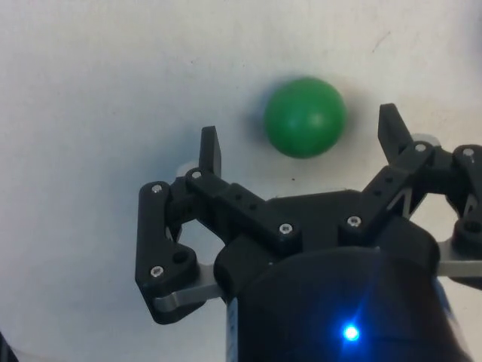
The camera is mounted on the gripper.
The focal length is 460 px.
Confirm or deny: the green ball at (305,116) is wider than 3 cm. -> yes
